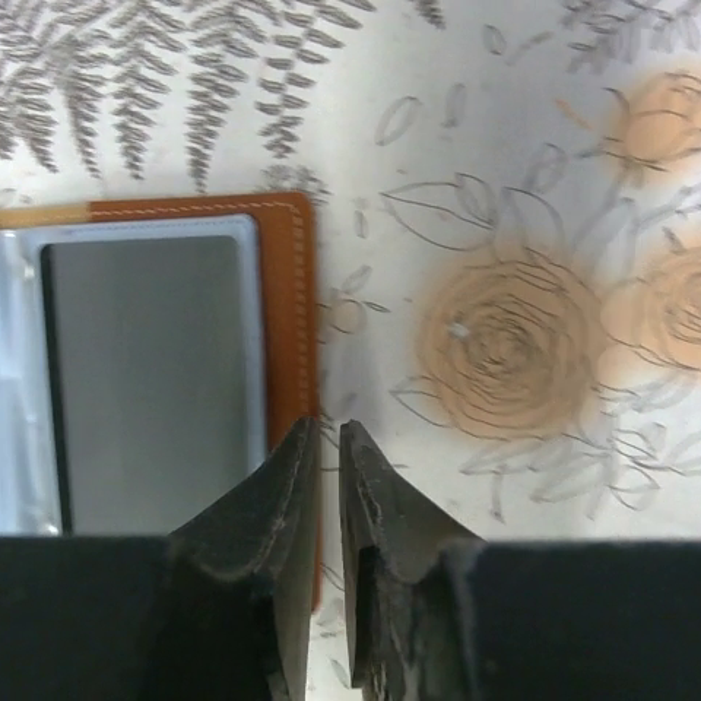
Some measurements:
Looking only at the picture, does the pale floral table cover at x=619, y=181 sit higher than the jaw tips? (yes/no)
Yes.
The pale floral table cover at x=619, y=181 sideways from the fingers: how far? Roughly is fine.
The off-center distance of the pale floral table cover from the gripper centerline is 62 mm right.
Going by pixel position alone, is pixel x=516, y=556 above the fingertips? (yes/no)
No.
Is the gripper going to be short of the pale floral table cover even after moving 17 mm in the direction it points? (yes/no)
yes
